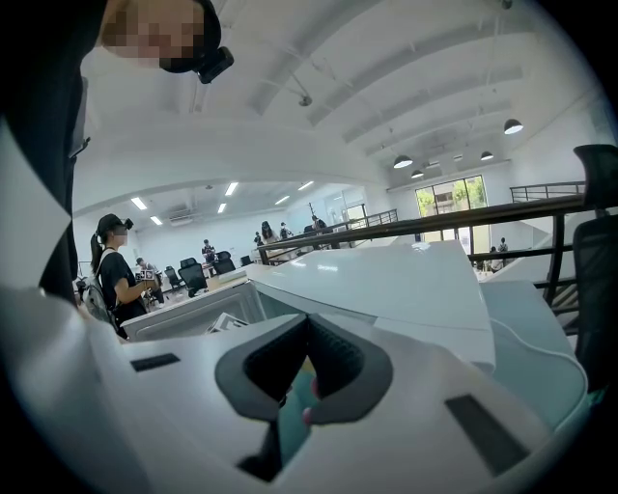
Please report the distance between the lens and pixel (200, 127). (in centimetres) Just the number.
172.7

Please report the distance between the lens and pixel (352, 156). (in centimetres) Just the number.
445.1

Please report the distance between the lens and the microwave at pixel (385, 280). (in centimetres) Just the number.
19.1

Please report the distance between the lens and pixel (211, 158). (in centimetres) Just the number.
191.1

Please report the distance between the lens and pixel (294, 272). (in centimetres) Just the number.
34.5

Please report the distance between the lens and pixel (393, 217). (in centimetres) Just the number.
516.7

